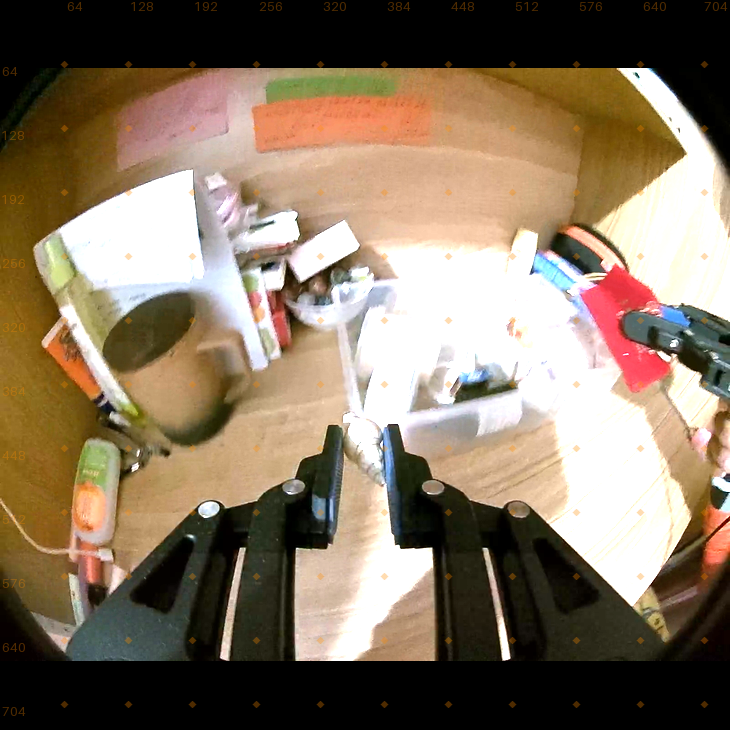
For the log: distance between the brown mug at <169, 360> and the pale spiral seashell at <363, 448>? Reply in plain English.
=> The distance separating the brown mug at <169, 360> and the pale spiral seashell at <363, 448> is roughly 14 centimeters.
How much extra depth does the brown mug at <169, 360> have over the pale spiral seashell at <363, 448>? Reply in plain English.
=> The difference in camera distance, the brown mug at <169, 360> minus the pale spiral seashell at <363, 448>, is 4 centimeters.
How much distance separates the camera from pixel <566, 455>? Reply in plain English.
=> From where the picture was taken, pixel <566, 455> is about 20 centimeters away.
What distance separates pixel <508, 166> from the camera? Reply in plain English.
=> Seen from the camera, pixel <508, 166> lies at a depth of 29 centimeters.
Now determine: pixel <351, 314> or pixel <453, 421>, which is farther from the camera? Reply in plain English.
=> Between pixel <351, 314> and pixel <453, 421>, the more distant from the lens is pixel <351, 314>.
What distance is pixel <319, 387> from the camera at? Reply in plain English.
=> Relative to the camera, pixel <319, 387> sits at a depth of 27 centimeters.
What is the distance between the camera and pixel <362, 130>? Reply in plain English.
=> In this image, the depth of pixel <362, 130> is roughly 24 centimeters.
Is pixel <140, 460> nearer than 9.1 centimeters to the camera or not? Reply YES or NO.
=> NO.
